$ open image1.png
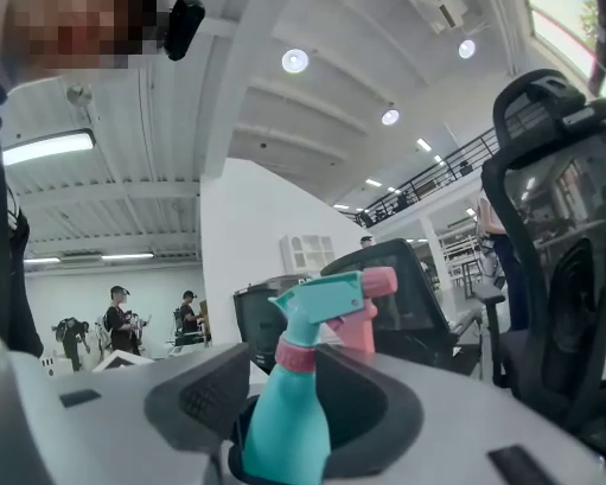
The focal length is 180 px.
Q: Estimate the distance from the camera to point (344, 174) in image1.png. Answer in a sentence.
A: The depth is 5.81 m.
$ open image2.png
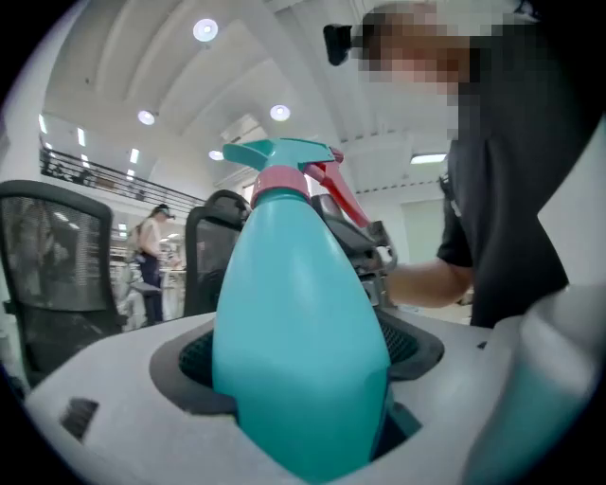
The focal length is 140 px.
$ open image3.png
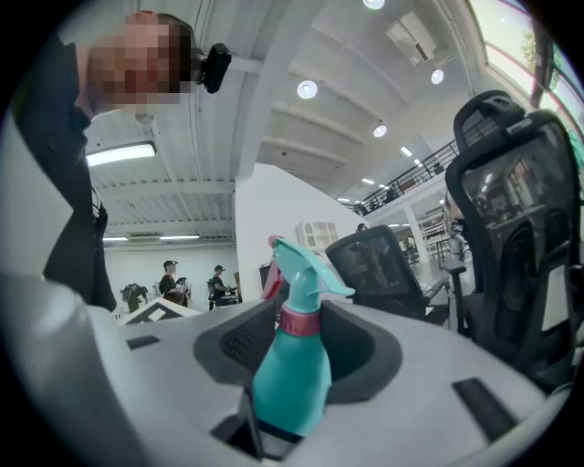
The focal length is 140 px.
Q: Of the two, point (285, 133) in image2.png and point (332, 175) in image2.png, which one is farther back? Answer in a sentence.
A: Point (285, 133) in image2.png lies farther out.
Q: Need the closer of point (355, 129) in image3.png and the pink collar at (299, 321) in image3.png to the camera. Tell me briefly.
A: Looks like the pink collar at (299, 321) in image3.png.
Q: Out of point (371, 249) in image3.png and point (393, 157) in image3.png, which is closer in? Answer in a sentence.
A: Point (371, 249) in image3.png is closer to the camera.
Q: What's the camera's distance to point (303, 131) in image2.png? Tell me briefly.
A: Close to 2.14 m.
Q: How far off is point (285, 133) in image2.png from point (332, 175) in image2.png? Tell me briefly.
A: Approximately 3.26 m.
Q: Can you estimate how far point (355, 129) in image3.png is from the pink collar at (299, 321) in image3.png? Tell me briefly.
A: Straight line: 5.47 m.
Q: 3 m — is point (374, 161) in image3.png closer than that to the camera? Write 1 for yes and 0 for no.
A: 0
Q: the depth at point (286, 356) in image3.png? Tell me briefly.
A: Approximately 0.09 m.
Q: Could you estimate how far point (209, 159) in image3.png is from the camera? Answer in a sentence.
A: It's roughly 1.83 m from the lens.
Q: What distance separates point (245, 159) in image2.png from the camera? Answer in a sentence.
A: That's 0.12 m.
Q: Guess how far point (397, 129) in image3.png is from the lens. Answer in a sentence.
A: It's roughly 3.57 m from the lens.
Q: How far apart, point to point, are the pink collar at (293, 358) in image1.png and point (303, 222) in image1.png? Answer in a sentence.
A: That's roughly 3.14 m.
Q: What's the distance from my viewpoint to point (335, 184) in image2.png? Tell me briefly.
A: Estimated at 0.13 m.
